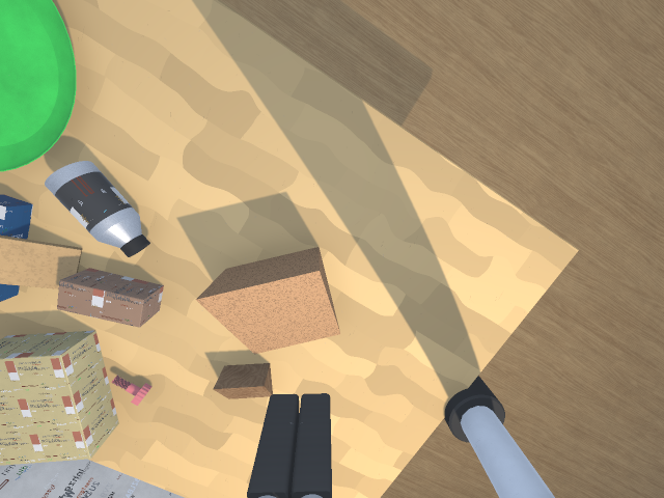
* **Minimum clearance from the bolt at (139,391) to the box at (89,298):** 10.8 cm
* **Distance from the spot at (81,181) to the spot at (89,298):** 13.9 cm
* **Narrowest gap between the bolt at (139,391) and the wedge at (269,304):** 15.6 cm
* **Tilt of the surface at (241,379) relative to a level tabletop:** 90°
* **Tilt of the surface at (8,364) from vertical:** 89°
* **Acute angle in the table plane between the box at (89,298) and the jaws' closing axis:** 16°
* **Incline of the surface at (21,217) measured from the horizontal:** 90°
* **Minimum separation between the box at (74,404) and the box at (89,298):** 5.3 cm
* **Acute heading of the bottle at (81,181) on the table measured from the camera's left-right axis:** 54°
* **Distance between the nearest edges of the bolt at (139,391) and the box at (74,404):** 1.6 cm
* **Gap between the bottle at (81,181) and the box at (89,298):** 4.0 cm
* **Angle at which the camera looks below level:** 76°
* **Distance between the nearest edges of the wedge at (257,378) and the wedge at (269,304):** 1.6 cm
